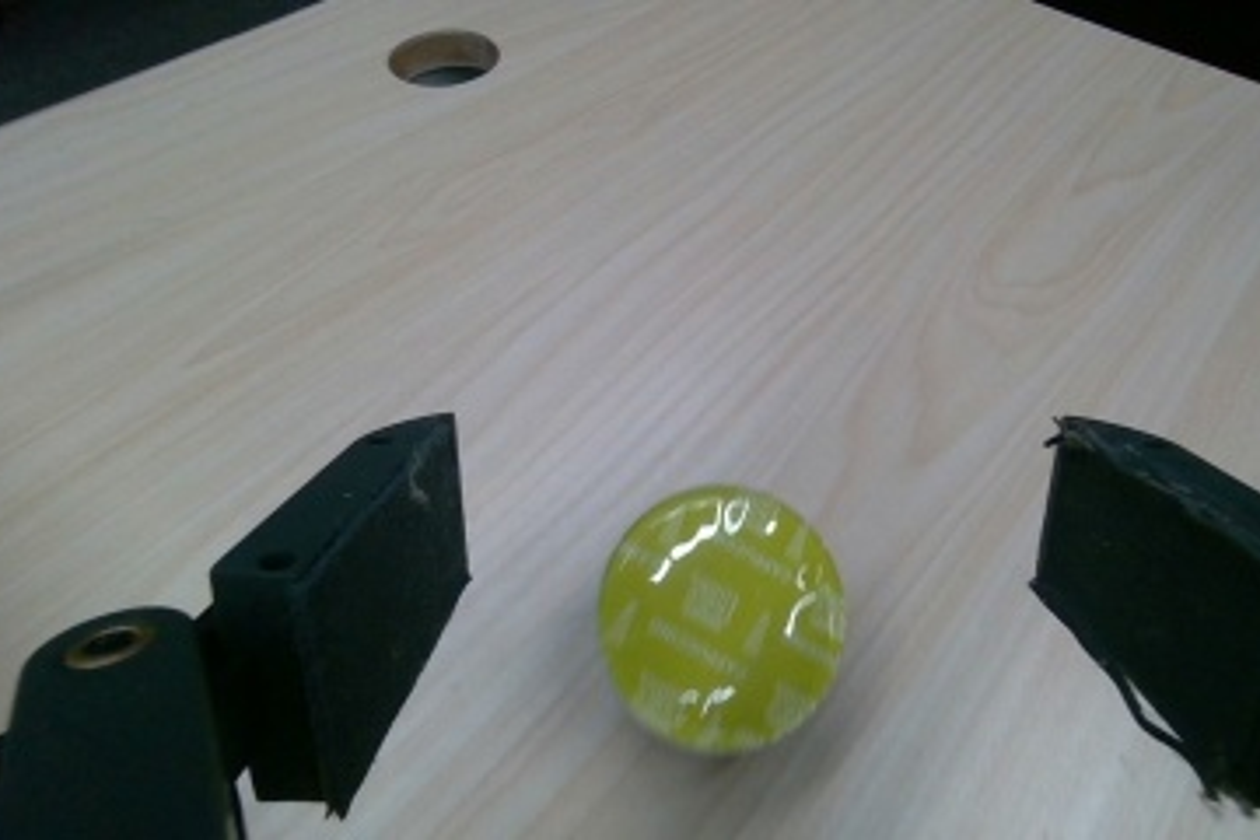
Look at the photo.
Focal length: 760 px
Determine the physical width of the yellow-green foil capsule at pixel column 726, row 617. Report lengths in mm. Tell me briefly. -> About 49 millimeters.
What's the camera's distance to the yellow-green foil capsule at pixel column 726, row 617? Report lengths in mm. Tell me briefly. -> The yellow-green foil capsule at pixel column 726, row 617 sits about 146 millimeters away.
